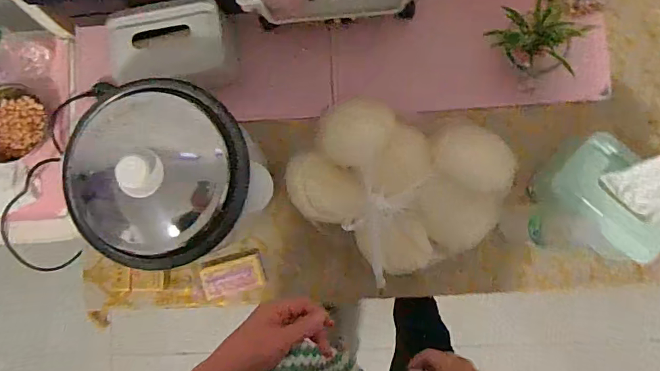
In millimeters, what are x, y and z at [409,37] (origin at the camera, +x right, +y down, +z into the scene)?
(128, -238, 728)

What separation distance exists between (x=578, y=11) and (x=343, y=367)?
64.2cm

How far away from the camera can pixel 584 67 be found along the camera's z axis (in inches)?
27.52

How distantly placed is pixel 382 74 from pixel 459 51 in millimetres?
125

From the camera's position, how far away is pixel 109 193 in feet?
1.928

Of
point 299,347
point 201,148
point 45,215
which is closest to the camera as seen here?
point 299,347

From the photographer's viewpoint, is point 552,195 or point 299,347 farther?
point 552,195

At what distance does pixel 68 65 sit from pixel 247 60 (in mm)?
344

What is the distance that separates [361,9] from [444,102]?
0.663ft

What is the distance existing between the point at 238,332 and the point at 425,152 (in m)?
0.377

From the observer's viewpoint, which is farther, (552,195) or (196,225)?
(552,195)

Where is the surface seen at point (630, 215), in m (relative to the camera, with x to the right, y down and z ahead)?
(0.420, 0.042, 0.630)

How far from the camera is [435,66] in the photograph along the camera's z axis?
72.0 cm

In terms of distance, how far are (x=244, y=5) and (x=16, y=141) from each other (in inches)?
18.73

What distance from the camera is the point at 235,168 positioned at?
1.822 feet

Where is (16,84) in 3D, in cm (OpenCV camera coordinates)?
(-54.3, -17.4, 78.0)

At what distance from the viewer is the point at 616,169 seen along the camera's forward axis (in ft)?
2.026

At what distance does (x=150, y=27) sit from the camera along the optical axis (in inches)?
26.53

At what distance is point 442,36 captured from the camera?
2.355 ft

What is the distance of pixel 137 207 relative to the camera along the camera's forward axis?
608 millimetres

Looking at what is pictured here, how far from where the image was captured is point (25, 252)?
79.6 centimetres

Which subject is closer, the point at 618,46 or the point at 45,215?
the point at 618,46

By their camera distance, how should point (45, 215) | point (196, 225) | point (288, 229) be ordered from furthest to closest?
1. point (45, 215)
2. point (288, 229)
3. point (196, 225)
